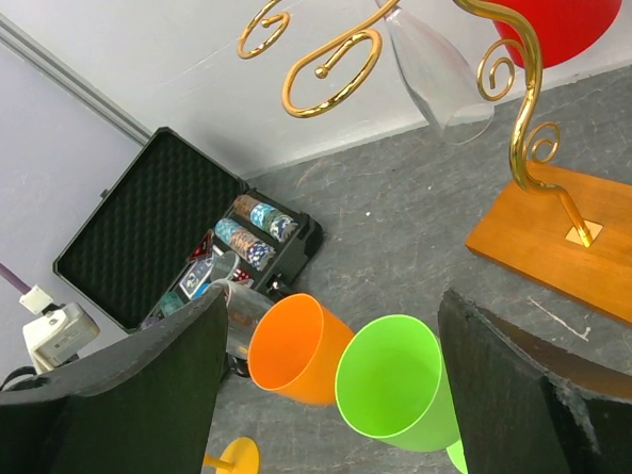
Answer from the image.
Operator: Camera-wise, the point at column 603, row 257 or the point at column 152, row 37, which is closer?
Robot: The point at column 603, row 257 is in front.
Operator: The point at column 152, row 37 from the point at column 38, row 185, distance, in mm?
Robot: It comes to 344mm.
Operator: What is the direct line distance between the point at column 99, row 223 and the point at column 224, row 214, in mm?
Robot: Approximately 230mm.
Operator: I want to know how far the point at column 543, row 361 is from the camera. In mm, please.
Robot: Its depth is about 83mm.
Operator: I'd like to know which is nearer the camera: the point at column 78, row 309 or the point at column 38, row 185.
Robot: The point at column 78, row 309 sits closer.
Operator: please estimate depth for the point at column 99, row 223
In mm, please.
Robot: Estimated at 847mm.
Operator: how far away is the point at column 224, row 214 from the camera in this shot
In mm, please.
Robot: The point at column 224, row 214 sits about 821mm away.
